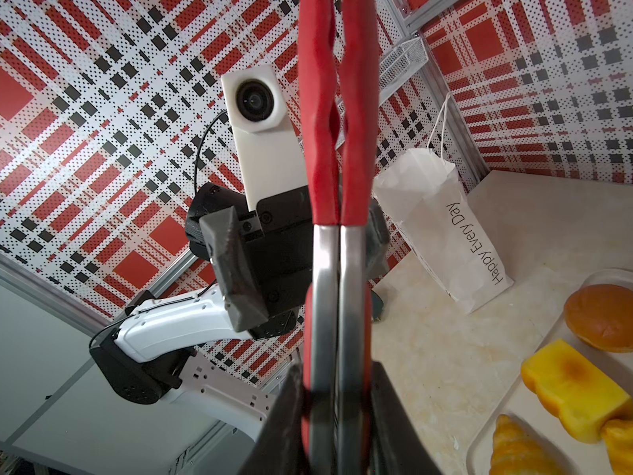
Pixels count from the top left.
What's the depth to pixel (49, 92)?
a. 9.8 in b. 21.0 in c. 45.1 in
b
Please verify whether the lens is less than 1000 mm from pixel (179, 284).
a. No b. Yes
b
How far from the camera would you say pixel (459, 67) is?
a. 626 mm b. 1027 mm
a
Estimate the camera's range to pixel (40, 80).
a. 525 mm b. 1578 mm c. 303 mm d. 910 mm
a
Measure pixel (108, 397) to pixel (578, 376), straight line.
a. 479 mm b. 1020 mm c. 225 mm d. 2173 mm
b
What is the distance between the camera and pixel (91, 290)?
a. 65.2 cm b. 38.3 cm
a
